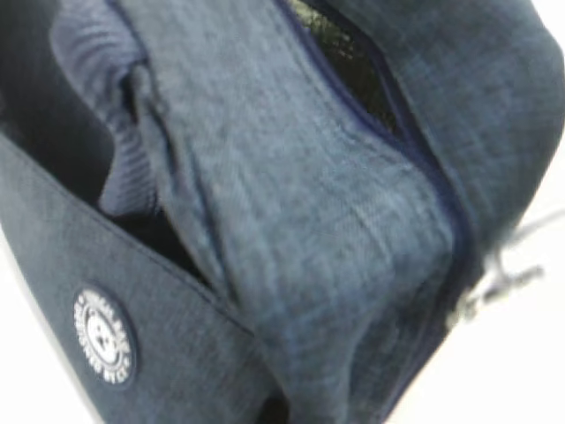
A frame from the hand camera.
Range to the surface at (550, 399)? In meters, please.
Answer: Roughly 0.24m
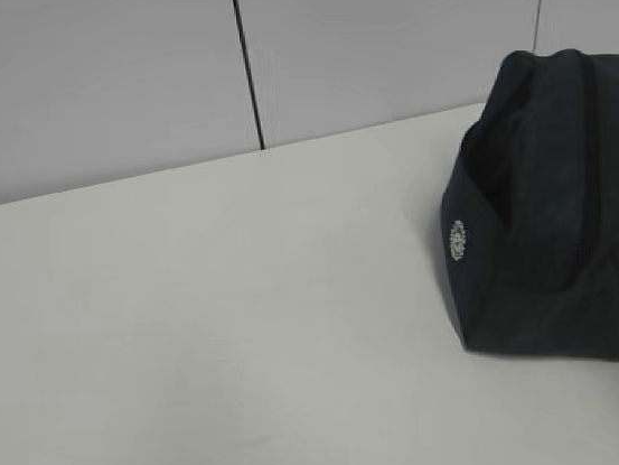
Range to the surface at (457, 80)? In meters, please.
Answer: Roughly 0.71m
